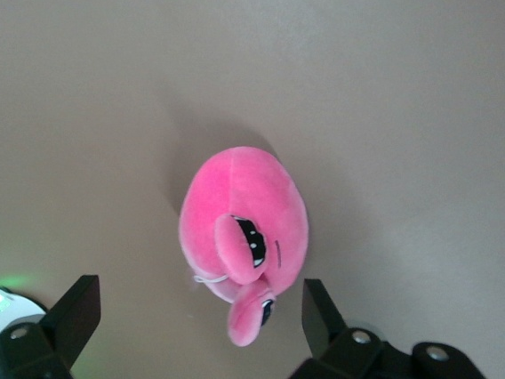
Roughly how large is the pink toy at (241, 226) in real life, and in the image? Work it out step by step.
True span ≈ 16.3 cm
Edges: (204, 164), (281, 292)
Apparent span = sqrt((281 - 204)^2 + (292 - 164)^2) = 149 px
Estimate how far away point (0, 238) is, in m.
0.567
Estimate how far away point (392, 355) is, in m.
0.104
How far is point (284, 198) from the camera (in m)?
0.360
